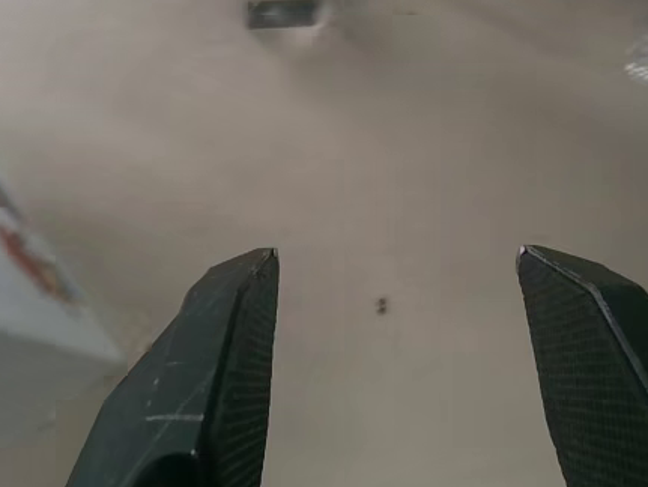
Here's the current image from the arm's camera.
The distance from the camera to the point at <621, 459> is 65 millimetres.
The Euclidean distance from the point at <600, 460> to the point at <639, 47> measures 208 millimetres.
Along the camera's viewing axis, the point at <600, 460> is 70 millimetres out.
Straight-line distance, the point at <457, 36> to the point at <621, 459>: 185 millimetres.
Measured from the camera, the point at <639, 47> sits behind the point at <242, 373> by 154 millimetres.
The real-world distance between the point at <242, 373> and the point at <313, 56> is approximately 167 millimetres.
The point at <457, 36> sits 218 millimetres from the camera.
